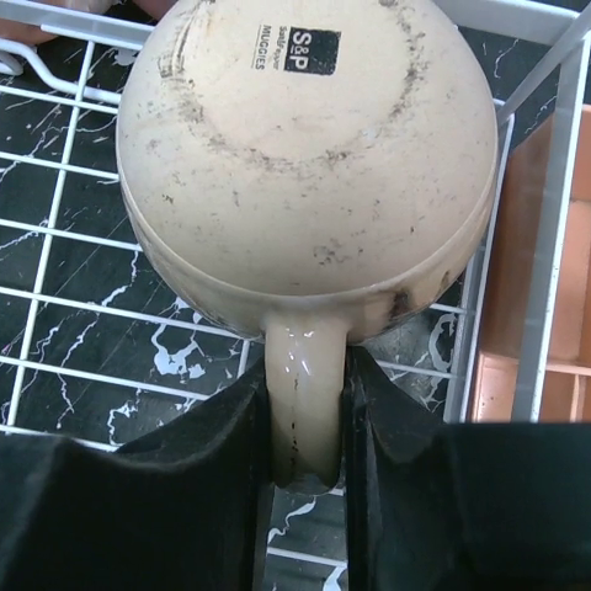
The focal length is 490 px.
The tan cup at pixel (308, 159) lies roughly 2.6 inches from the fingertips.
